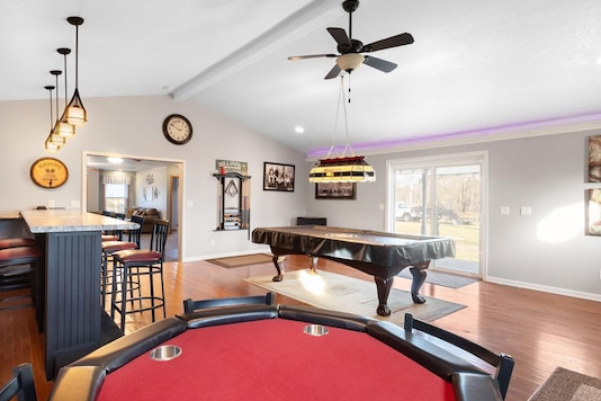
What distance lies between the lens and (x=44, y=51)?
3195 mm

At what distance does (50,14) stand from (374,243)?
341 cm

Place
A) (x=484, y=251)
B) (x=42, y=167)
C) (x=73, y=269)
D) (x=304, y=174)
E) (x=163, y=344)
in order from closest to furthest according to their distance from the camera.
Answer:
(x=163, y=344) → (x=73, y=269) → (x=42, y=167) → (x=484, y=251) → (x=304, y=174)

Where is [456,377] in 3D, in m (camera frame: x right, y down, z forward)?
(0.43, 0.49, 1.01)

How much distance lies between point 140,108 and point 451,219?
18.8 feet

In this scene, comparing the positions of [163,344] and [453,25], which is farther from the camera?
[453,25]

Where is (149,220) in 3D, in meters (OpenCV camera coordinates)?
(-4.76, 0.62, 10.75)

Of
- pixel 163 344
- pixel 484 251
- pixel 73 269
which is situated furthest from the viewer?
pixel 484 251

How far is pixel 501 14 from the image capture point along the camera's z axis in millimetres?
3184

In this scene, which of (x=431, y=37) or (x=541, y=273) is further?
(x=541, y=273)

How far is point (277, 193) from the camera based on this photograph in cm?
812

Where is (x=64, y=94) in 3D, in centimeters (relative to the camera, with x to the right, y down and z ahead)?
(-339, -153, 485)

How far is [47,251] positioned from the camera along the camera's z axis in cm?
220

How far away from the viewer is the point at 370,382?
1.02 m

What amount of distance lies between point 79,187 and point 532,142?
6.79 metres

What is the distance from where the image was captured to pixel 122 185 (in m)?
13.6

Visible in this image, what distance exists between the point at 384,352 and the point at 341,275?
4.57 meters

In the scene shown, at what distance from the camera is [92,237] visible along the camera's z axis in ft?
7.75

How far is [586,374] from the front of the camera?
106 inches

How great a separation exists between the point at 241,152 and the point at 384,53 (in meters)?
4.05

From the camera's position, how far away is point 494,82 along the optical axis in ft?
14.5

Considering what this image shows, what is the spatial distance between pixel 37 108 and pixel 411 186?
6.33m

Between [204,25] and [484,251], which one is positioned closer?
[204,25]
